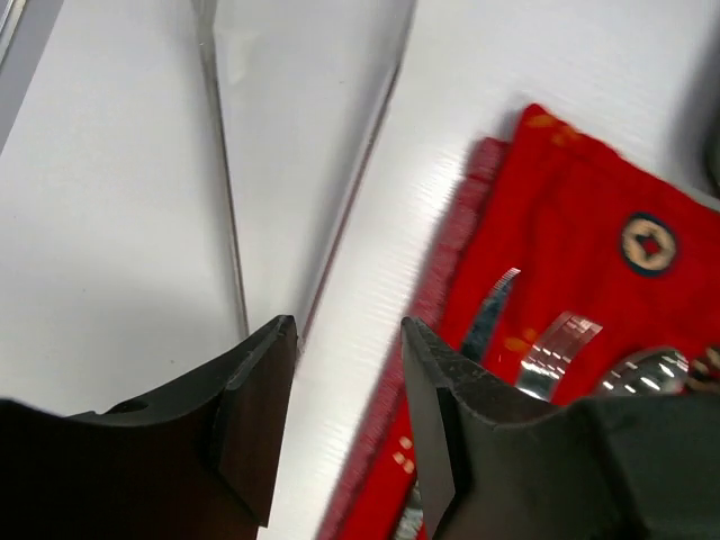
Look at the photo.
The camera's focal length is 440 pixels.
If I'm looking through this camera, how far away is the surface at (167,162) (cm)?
24.8 centimetres
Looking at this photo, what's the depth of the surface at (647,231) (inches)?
9.7 inches
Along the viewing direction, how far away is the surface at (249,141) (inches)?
9.8 inches
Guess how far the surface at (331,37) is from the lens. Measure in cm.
24.9 centimetres
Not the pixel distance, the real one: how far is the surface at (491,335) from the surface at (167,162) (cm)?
20.9 centimetres
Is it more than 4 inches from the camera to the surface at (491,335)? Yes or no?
Yes
